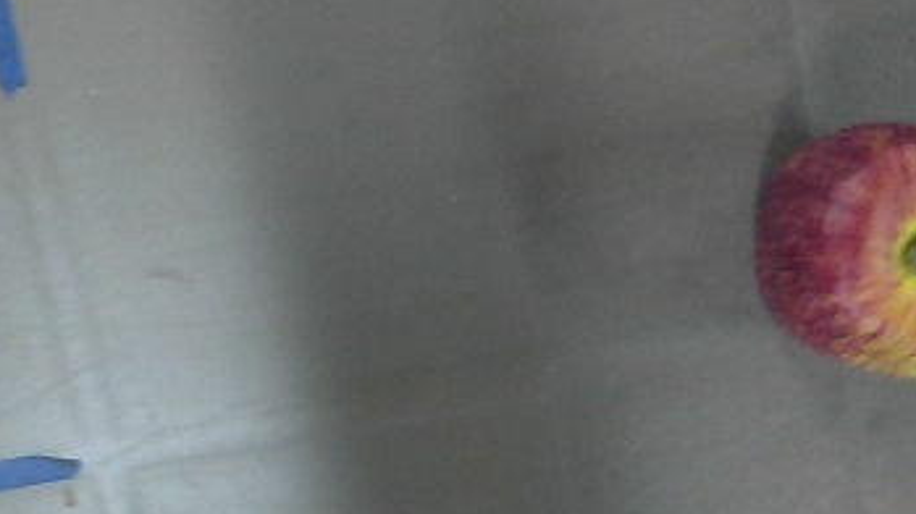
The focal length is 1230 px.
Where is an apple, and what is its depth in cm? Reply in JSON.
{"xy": [893, 226], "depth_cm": 31.0}
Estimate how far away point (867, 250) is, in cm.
31.1
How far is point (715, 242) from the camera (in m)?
0.371
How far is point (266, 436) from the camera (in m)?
0.386
